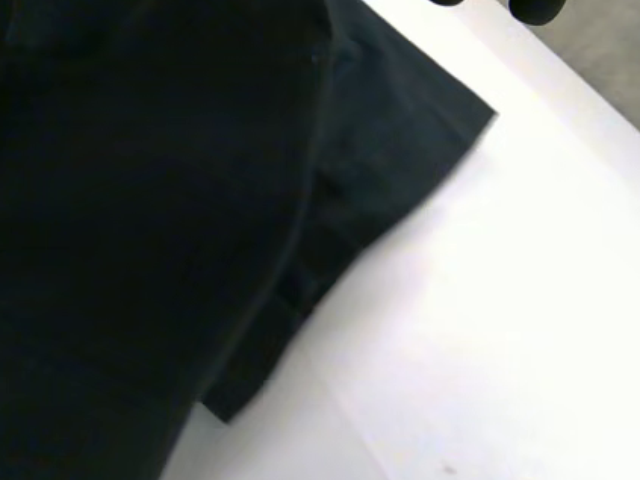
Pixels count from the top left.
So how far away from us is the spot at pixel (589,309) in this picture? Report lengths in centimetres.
The distance from the camera to the spot at pixel (589,309) comes out to 29.9 cm.
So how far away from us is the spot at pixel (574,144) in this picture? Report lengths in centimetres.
The distance from the camera to the spot at pixel (574,144) comes out to 45.8 cm.
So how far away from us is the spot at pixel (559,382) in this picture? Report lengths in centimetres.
The distance from the camera to the spot at pixel (559,382) comes out to 24.8 cm.
